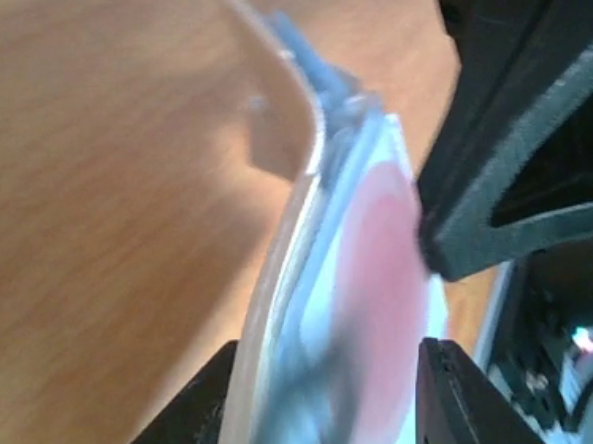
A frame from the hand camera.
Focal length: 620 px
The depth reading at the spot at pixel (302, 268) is 9.2 cm.
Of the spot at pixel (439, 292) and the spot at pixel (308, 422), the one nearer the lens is the spot at pixel (308, 422).
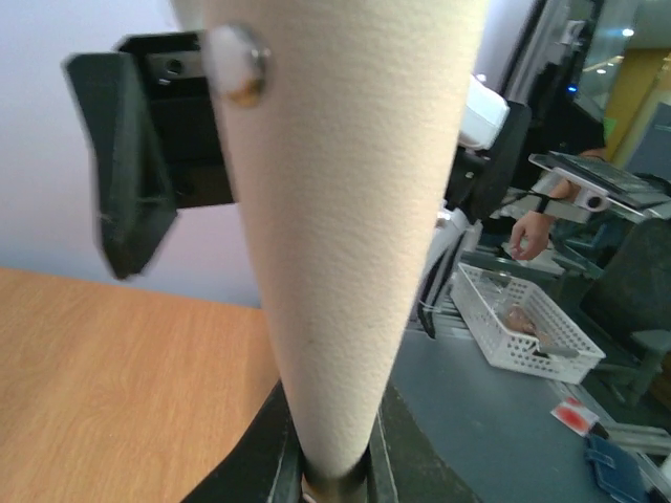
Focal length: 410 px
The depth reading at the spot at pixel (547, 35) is 62.8 cm.
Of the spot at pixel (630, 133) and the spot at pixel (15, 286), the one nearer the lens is the spot at pixel (15, 286).
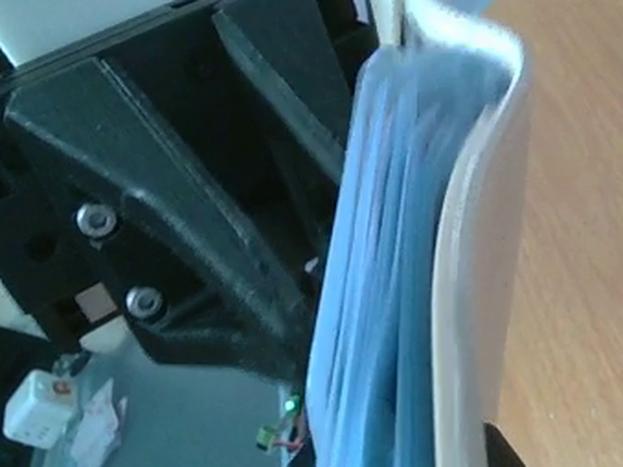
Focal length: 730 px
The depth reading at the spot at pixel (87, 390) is 86.2 cm.
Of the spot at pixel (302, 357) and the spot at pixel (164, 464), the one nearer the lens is the spot at pixel (302, 357).
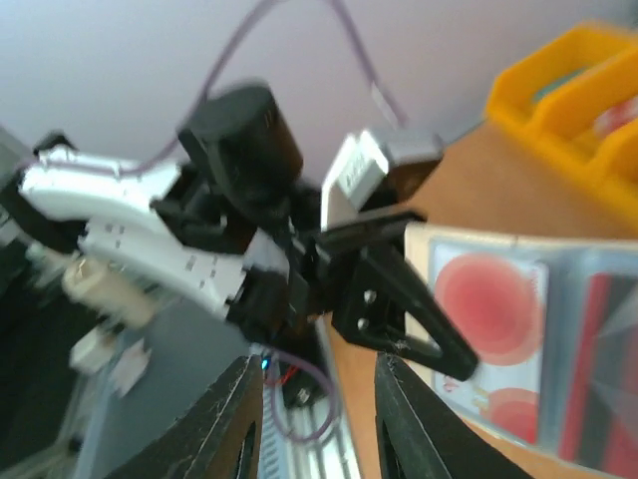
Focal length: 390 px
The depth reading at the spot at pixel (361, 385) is 48.9 cm.
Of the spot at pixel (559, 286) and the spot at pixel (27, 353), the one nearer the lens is the spot at pixel (559, 286).
